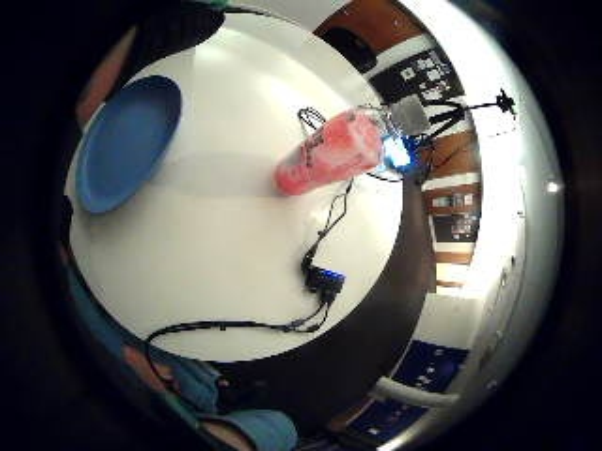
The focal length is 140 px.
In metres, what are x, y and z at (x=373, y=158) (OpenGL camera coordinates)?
(0.061, 0.053, -0.115)

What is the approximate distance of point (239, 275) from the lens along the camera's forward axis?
0.599 ft

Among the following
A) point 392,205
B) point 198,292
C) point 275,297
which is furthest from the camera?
point 392,205

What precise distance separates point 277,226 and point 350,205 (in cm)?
19.2

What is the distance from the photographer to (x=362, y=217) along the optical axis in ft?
1.155

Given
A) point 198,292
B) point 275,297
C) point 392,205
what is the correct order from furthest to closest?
point 392,205 > point 275,297 > point 198,292

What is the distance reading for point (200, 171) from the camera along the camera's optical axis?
0.166 metres

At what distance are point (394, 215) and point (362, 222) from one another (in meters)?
0.209

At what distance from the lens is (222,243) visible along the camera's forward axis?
176 mm

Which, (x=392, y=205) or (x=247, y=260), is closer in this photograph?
(x=247, y=260)

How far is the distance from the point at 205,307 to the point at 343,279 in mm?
252

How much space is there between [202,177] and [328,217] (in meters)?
0.231

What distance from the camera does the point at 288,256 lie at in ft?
0.754

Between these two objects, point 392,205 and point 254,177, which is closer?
point 254,177

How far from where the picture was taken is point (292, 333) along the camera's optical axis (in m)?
0.220

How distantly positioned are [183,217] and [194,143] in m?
0.111

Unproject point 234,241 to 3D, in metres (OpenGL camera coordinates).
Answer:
(-0.100, -0.034, -0.184)

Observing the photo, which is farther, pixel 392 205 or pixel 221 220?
pixel 392 205

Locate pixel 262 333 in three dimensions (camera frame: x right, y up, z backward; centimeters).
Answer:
(-7.3, -19.7, -19.0)

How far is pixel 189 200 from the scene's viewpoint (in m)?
0.155

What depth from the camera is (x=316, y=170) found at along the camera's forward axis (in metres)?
0.160

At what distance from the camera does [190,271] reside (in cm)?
14.6

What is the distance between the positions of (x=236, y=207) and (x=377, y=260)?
386 mm
